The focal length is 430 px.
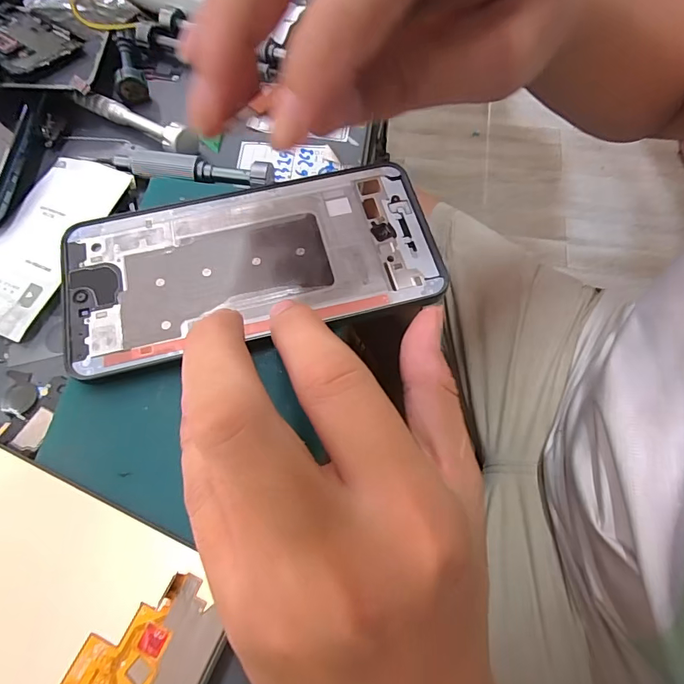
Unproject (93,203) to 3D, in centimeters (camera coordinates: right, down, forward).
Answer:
(-12.8, -7.1, 22.2)

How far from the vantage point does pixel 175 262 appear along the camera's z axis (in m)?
0.191

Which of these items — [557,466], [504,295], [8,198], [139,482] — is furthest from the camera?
[504,295]

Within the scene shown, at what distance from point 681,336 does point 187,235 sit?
0.300m

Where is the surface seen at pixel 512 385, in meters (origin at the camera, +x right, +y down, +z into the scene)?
(0.169, 0.043, 0.426)

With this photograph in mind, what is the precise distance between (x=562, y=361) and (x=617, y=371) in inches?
4.62

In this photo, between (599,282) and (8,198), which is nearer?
(8,198)

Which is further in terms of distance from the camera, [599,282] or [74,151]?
[599,282]

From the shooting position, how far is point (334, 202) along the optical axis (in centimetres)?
20.4

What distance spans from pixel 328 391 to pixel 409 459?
0.029m

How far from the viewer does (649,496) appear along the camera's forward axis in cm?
27.3

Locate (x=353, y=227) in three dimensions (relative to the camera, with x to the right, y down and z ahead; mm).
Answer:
(5, -53, 199)

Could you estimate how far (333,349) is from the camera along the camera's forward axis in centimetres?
12.6

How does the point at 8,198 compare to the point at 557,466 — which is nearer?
the point at 8,198

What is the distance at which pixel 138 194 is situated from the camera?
0.762ft

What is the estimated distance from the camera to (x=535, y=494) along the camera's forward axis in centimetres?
38.1

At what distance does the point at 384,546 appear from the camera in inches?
4.23

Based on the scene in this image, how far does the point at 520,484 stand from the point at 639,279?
88.2 centimetres

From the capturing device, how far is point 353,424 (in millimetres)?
116

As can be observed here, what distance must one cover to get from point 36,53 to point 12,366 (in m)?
0.178

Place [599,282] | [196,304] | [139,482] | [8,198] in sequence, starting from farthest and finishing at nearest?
[599,282] > [8,198] > [196,304] > [139,482]

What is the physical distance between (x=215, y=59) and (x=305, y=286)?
0.089 m

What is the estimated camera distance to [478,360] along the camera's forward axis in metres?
0.443
